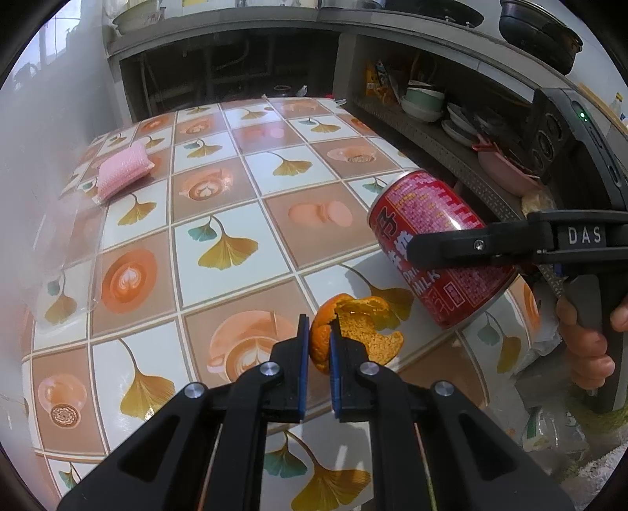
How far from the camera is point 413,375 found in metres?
0.148

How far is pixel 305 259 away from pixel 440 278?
0.373 ft

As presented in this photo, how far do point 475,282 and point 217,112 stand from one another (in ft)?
1.625

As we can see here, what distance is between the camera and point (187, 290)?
0.573 feet

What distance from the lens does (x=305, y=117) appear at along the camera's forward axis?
377mm

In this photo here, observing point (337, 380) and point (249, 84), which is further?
point (249, 84)

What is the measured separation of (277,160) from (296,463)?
312mm

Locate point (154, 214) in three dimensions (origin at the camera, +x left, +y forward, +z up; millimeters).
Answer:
(175, 219, 54)

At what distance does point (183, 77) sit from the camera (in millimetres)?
942

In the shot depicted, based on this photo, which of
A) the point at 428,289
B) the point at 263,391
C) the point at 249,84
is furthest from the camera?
the point at 249,84

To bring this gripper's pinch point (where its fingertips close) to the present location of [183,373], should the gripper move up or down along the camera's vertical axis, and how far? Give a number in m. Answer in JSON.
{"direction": "down", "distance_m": 0.041}

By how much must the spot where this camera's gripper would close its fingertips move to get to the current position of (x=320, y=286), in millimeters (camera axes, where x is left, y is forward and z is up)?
(-5, 56, 17)

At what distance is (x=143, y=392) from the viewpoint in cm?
12.2

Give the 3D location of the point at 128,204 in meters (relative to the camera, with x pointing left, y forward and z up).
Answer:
(0.229, 0.226, 0.073)

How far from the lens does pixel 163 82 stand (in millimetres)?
914

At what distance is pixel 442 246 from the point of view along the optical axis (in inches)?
4.14

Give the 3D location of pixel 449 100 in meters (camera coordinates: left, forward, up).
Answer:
(-0.547, 0.690, 0.656)

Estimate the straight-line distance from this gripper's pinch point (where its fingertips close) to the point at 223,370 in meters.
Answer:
0.072

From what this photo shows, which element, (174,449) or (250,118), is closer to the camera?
(174,449)

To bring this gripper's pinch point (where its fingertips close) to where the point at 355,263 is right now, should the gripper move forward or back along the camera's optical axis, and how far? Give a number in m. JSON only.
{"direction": "forward", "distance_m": 0.072}

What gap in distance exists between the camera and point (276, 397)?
6.7 centimetres

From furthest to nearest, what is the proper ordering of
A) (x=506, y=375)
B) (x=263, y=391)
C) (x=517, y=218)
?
(x=517, y=218) → (x=506, y=375) → (x=263, y=391)

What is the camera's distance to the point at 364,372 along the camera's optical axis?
0.074 metres

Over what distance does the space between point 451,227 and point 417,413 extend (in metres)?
0.098

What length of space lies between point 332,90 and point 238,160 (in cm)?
110.5

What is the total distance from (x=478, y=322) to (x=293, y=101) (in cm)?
50.0
